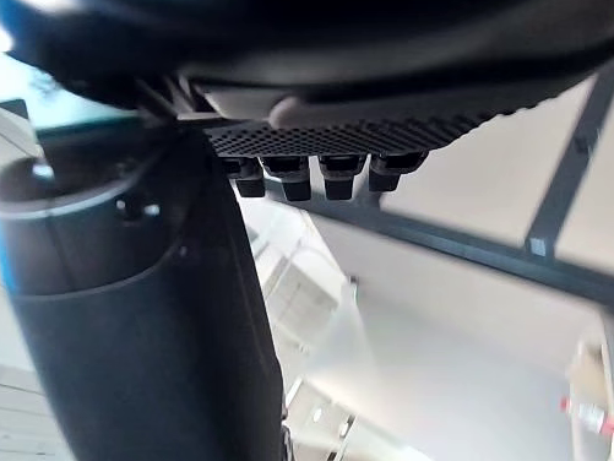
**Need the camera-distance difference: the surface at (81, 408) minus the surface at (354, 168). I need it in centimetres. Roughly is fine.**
-6cm

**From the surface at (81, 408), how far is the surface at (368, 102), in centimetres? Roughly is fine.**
7cm

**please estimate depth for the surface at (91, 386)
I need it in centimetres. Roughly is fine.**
6cm

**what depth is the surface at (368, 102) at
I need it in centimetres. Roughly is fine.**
5cm

